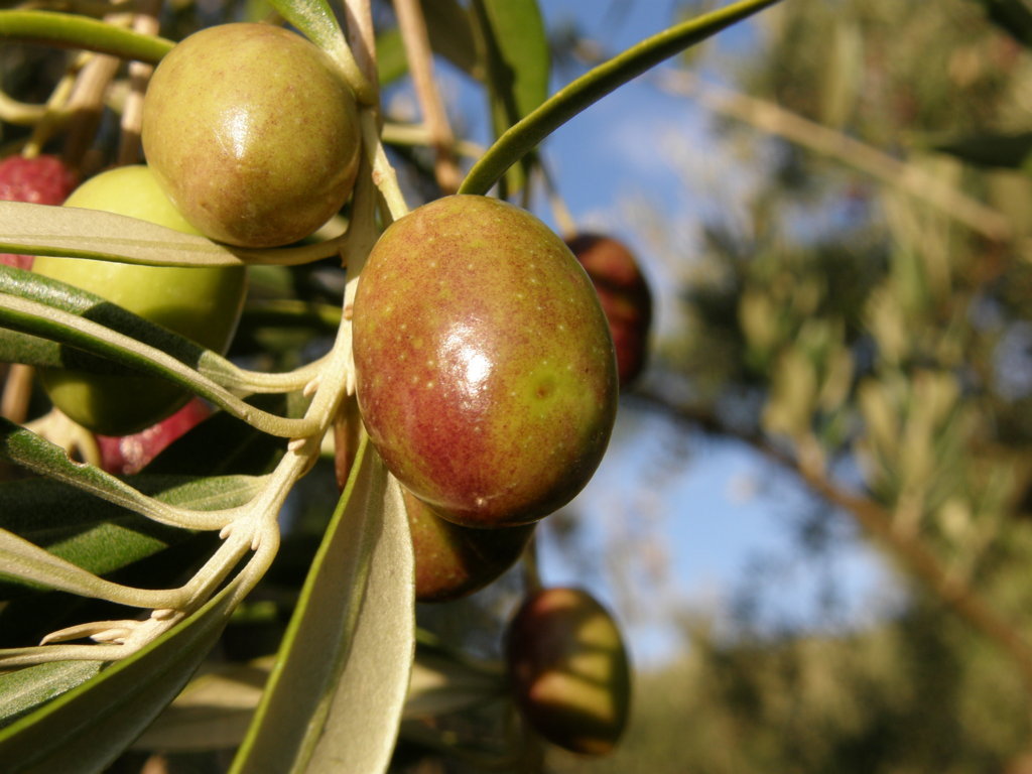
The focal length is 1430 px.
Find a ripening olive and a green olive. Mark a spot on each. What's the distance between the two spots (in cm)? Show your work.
Ripening olive: at (483, 362), depth: about 9.6 cm
Green olive: at (146, 298), depth: about 11.5 cm
Offset in the image plane: about 2.8 cm
Depth offset = 11.5 - 9.6 = 1.9 cm
Total distance = sqrt(offset in the image plane^2 + depth offset^2) = sqrt(2.8^2 + 1.9^2) = 3.4 cm
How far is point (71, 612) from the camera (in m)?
0.112
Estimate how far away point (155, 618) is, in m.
0.100
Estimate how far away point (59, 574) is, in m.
0.097
